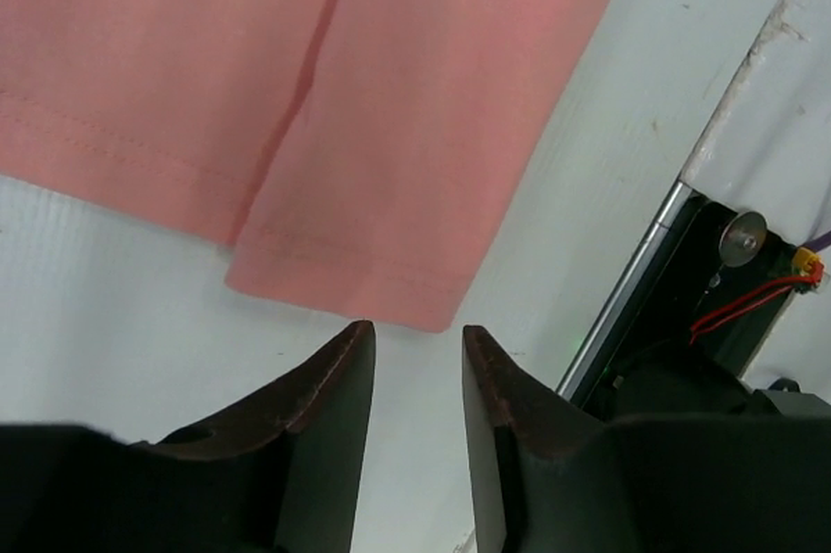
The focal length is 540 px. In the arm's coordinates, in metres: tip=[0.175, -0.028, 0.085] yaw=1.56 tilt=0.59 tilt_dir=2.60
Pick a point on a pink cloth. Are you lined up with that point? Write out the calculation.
Pink cloth: at (325, 106)
Going straight down, the gripper lands at: (363, 251)
Error right in the picture ≈ -0.012 m
Error up in the picture ≈ 0.056 m
Picture right, in the arm's axes = (cos(yaw), sin(yaw)) = (cos(1.56), sin(1.56)) = (0.011, 1.000)
Picture up, in the arm's axes = (-sin(yaw), cos(yaw)) = (-1.000, 0.011)
Move = error right · picture right + error up · picture up = -0.012 · (0.011, 1.000) + 0.056 · (-1.000, 0.011) = (-0.056, -0.011) m
Target = tip + move = (0.175, -0.028) + (-0.056, -0.011) = (0.119, -0.039) m
Distance to move = √((-0.056)² + (-0.011)²) = 0.057 m
Lined up (within 0.02 m)? 0.057 ≥ 0.02, so no
